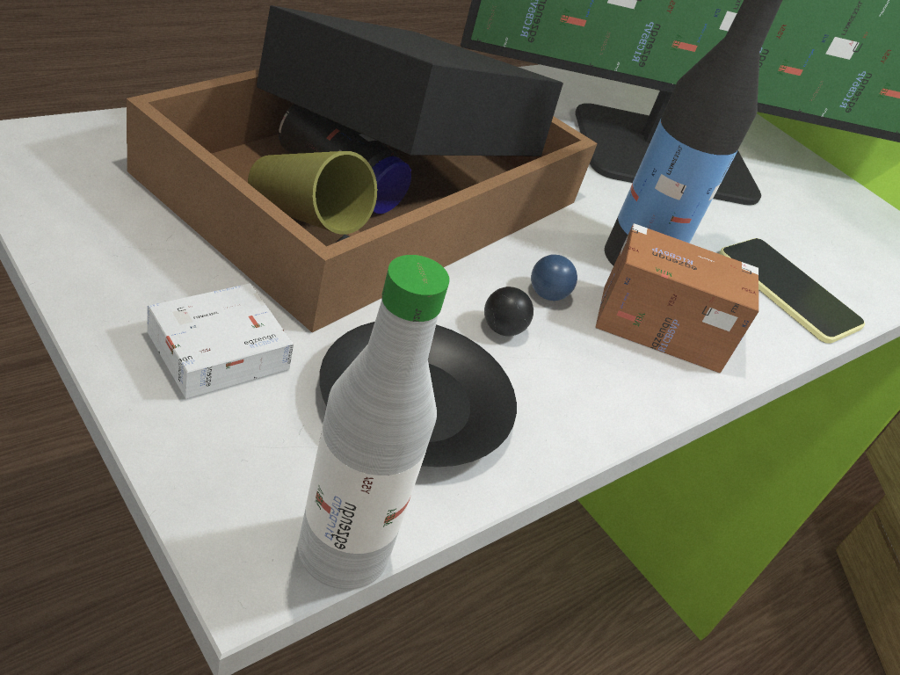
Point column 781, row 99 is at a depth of 41.0 in.
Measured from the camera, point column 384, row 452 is 17.9 in away.
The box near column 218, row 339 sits 25.0 in from the camera.
